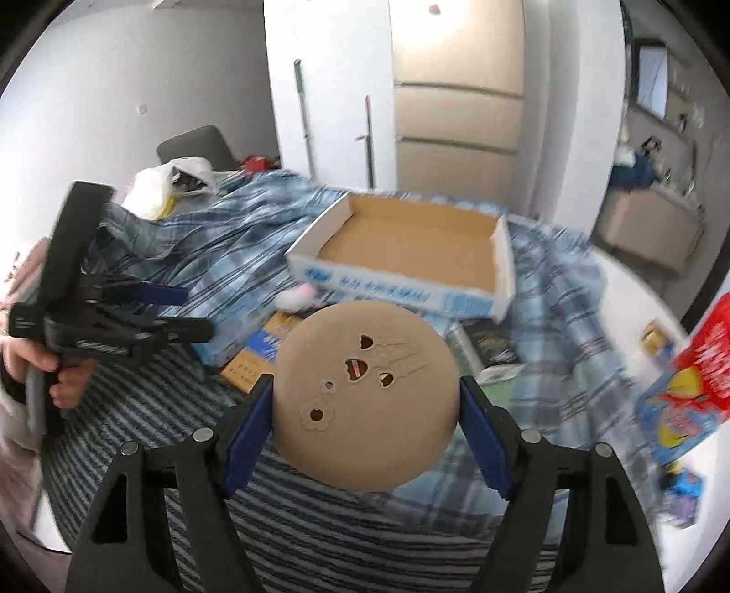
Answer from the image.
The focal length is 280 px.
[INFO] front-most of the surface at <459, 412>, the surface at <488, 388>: the surface at <459, 412>
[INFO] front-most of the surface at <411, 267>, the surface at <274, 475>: the surface at <274, 475>
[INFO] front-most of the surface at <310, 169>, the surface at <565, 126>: the surface at <565, 126>
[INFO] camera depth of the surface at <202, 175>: 462 mm
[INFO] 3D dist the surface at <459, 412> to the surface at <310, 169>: 1957 mm
